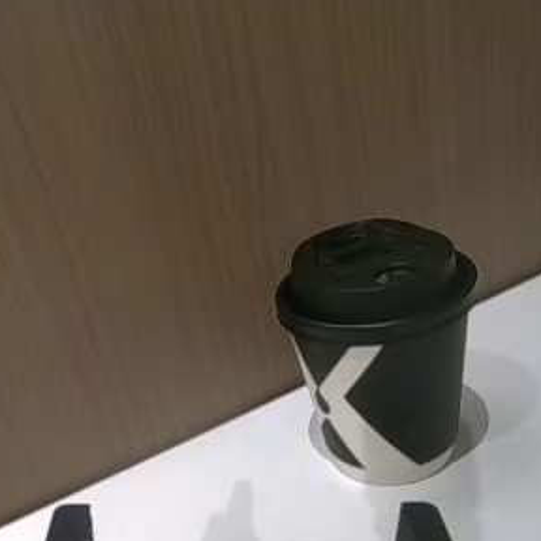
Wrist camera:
For the cup at pixel x=372, y=301, the width is 0.074 m.
